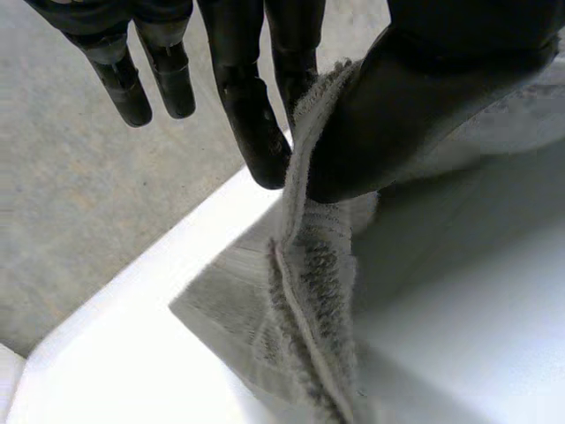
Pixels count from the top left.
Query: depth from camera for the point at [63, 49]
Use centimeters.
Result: 57.4 centimeters.
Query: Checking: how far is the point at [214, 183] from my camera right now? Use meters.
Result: 0.737 meters.
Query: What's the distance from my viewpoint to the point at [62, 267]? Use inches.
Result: 24.7 inches.
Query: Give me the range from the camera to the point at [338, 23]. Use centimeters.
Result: 82.0 centimeters.
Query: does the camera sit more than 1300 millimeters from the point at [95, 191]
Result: No.
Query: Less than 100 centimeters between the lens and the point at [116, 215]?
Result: Yes.
